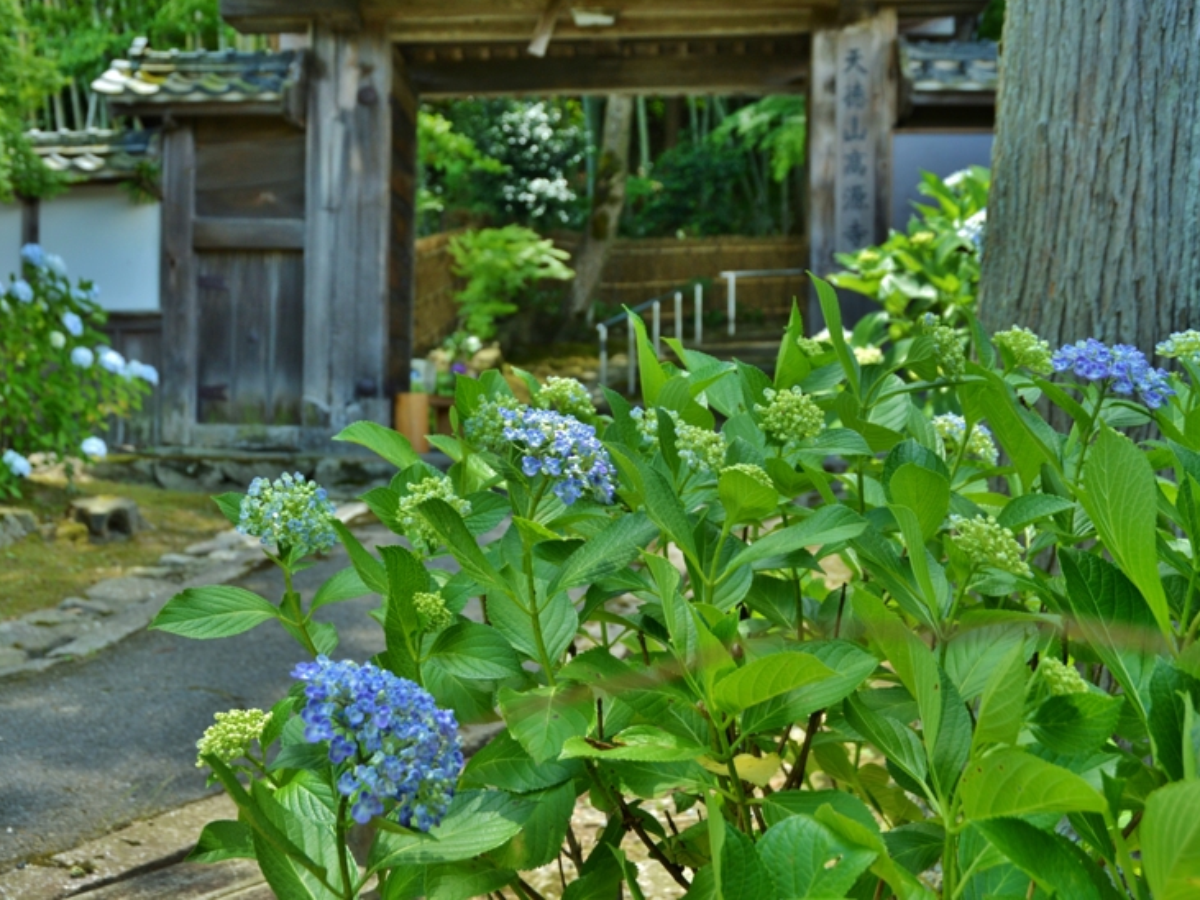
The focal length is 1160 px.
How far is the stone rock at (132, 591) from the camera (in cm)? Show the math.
Edge pixels: (86, 590), (160, 590)
Physical size ≈ 29.7 cm
Apparent size = 160 − 86 = 74 px
Depth = focal length × physical size ÷ apparent size = 1160 × 29.7 ÷ 74 = 465.6 cm
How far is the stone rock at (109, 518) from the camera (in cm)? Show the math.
Edge pixels: (72, 517), (138, 509)
Physical size ≈ 33.1 cm
Apparent size = √((138 − 72)² + (517 − 509)²) = 66 px
Depth = focal length × physical size ÷ apparent size = 1160 × 33.1 ÷ 66 = 581.8 cm
